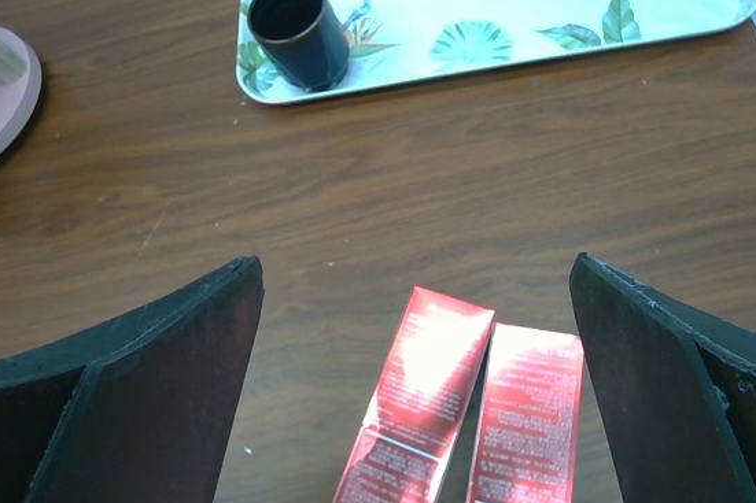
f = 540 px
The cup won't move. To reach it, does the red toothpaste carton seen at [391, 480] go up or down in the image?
Up.
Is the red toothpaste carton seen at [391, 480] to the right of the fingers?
No.
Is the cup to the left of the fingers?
Yes.
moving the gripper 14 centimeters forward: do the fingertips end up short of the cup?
Yes.
